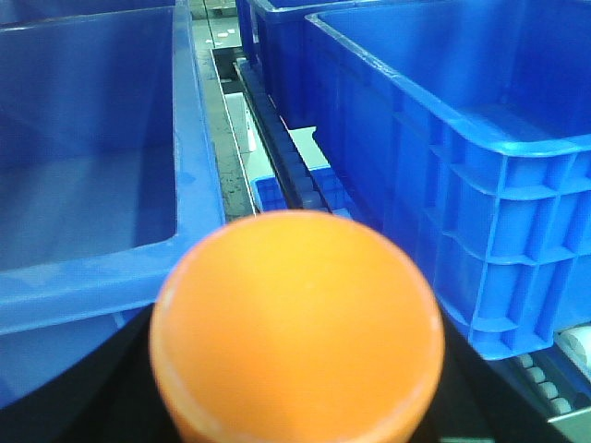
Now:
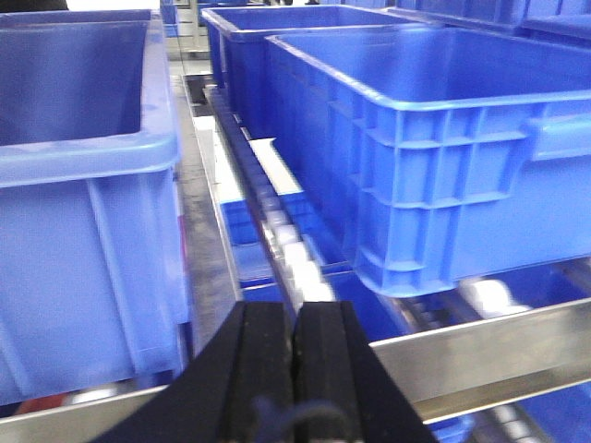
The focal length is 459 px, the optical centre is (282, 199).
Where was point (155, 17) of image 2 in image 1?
[180, 2]
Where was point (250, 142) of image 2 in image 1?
[289, 131]
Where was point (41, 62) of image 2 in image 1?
[57, 62]
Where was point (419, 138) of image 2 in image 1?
[526, 184]
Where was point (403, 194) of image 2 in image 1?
[499, 247]
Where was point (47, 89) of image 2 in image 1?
[67, 91]
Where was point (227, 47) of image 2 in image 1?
[261, 25]
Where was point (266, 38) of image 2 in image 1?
[306, 18]
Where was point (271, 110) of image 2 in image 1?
[313, 99]
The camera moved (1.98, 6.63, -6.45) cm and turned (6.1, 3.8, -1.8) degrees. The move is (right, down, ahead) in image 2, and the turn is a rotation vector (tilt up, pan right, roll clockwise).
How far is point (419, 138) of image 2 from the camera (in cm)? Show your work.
Match in image 1: (526, 184)
Lens distortion: small
Without the rotation = (526, 184) rotated by (-6.1, -3.8, 1.8) degrees = (488, 240)
Parallax in y = 240 - 138 = 102 px
Pixels from centre = 240 - 199 = 41 px
Depth = (focal length * move down - pixels from centre * move ahead) / parallax = (459 * 6.63 - 41 * (-6.45)) / 102 = (3043.17 - (-264.45)) / 102 = 3307.62 / 102 = 32.4 cm
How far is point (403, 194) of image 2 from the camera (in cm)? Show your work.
Match in image 1: (499, 247)
Lens distortion: small
Without the rotation = (499, 247) rotated by (-6.1, -3.8, 1.8) degrees = (464, 301)
Parallax in y = 301 - 194 = 107 px
Pixels from centre = 301 - 199 = 102 px
Depth = (focal length * move down - pixels from centre * move ahead) / parallax = (459 * 6.63 - 102 * (-6.45)) / 107 = (3043.17 - (-657.9)) / 107 = 3701.07 / 107 = 34.6 cm
